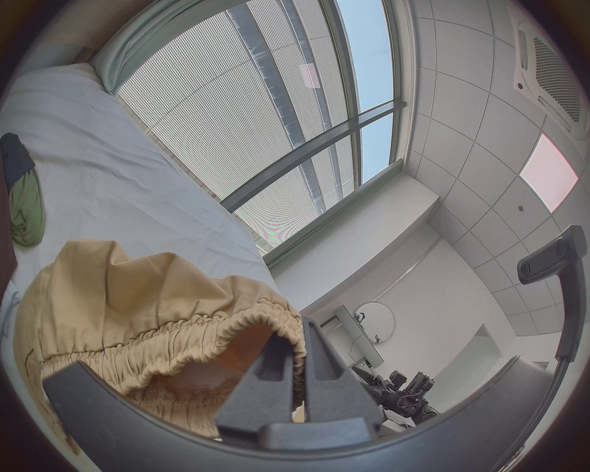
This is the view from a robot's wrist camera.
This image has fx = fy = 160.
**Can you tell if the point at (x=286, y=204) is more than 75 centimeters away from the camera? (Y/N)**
Y.

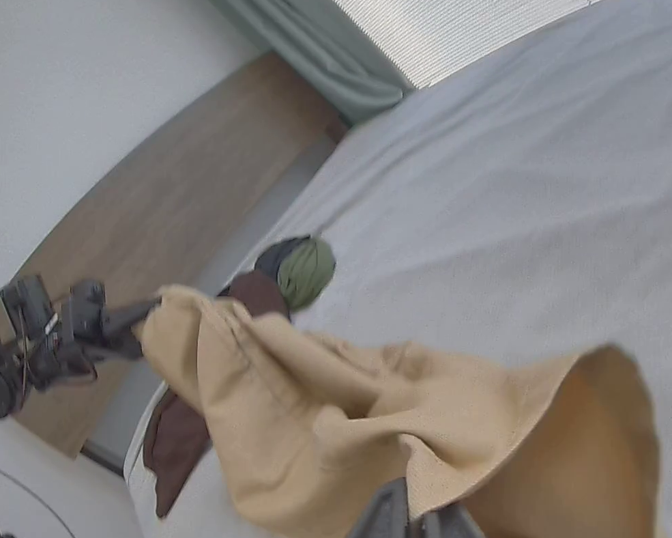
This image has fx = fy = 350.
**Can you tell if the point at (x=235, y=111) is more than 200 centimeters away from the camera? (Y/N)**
N.

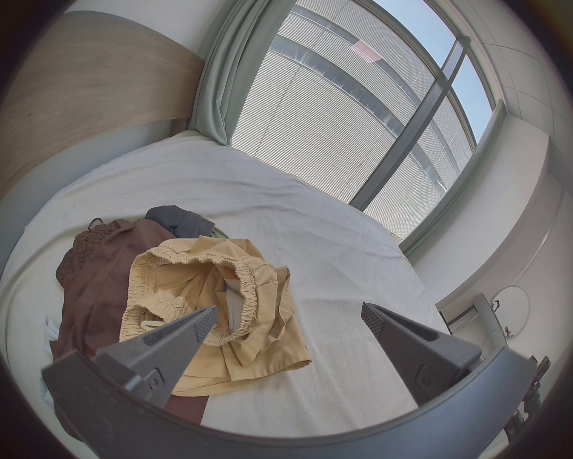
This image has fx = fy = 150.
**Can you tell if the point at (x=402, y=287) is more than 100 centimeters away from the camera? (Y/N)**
N.

